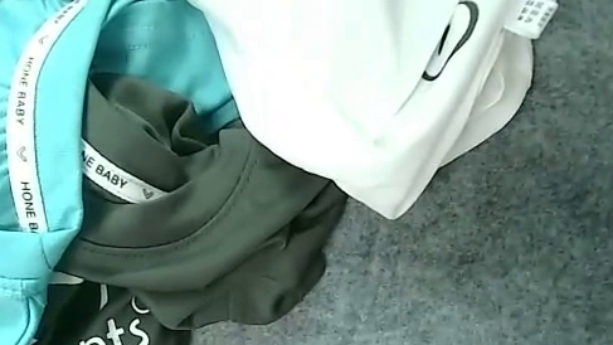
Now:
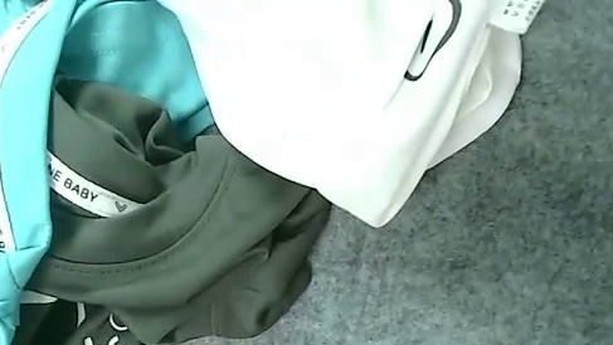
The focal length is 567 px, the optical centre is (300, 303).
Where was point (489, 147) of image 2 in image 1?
[499, 148]
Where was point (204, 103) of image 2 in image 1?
[229, 98]
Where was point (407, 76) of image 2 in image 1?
[424, 76]
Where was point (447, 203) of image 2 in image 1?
[458, 200]
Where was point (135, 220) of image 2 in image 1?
[160, 207]
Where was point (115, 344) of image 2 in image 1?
[136, 326]
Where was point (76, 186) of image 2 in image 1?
[107, 173]
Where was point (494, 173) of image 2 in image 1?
[503, 172]
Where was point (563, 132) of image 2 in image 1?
[570, 135]
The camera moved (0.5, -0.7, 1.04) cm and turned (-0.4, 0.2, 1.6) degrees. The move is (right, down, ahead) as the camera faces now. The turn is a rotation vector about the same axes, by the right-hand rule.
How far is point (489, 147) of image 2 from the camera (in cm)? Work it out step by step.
In image 1: (499, 148)
Lens distortion: small
With the camera's turn undone = (499, 148) rotated by (0.4, -0.2, -1.6) degrees = (493, 138)
Disparity in y = 138 - 147 = -9 px, too small to triangulate
Depth by eye ≈ 23.6 cm
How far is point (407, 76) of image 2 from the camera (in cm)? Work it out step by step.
In image 1: (424, 76)
Lens distortion: small
With the camera's turn undone = (424, 76) rotated by (0.4, -0.2, -1.6) degrees = (416, 68)
Disparity in x = 416 - 407 = 9 px, too small to triangulate
Depth by eye ≈ 18.2 cm
